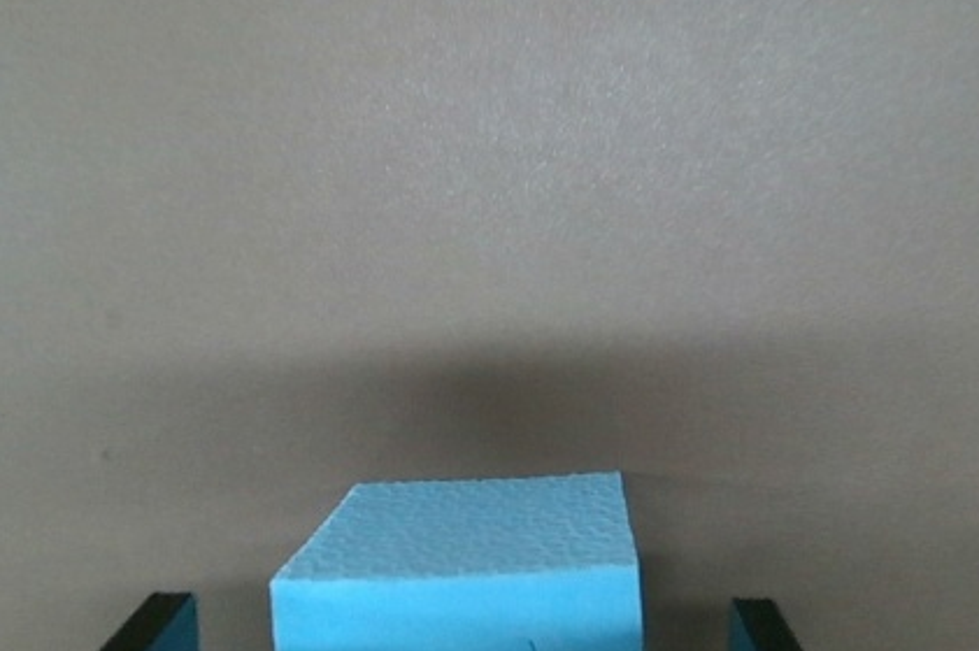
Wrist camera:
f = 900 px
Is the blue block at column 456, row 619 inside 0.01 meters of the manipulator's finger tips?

No.

